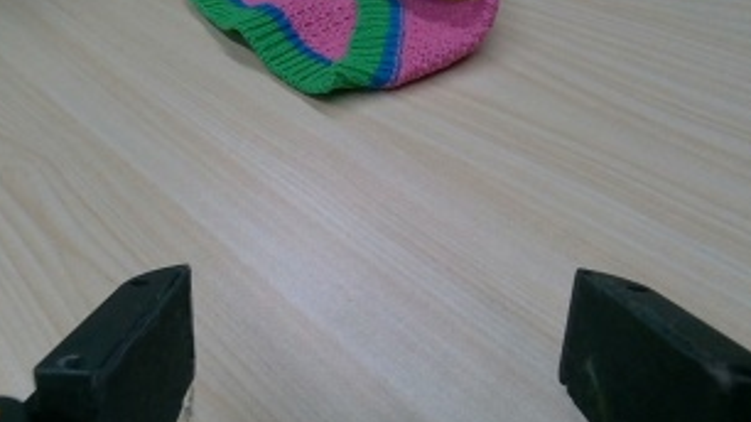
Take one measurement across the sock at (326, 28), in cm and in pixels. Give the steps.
Actual size ≈ 11.9 cm
Edge pixels: (219, 28), (489, 28)
Apparent size = 489 − 219 = 270 px
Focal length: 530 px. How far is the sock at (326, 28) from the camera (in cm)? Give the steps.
Depth = focal length × actual size ÷ apparent size = 530 × 11.9 ÷ 270 = 23.4 cm
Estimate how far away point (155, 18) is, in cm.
26.8
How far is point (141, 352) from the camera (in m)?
0.08
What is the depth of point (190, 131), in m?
0.21
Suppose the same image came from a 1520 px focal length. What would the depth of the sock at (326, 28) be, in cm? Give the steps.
Depth = focal length × actual size ÷ apparent size = 1520 × 11.9 ÷ 270 = 67.0 cm
